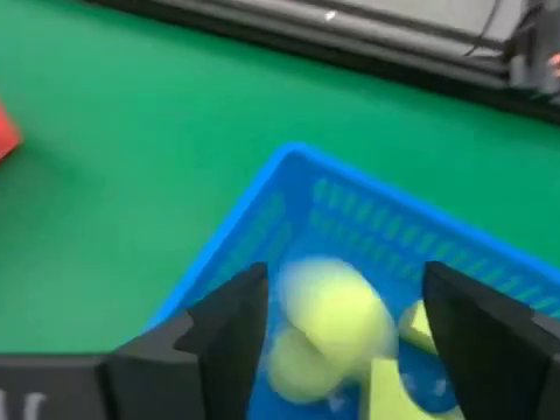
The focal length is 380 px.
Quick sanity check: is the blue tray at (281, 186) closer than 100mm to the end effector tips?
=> Yes
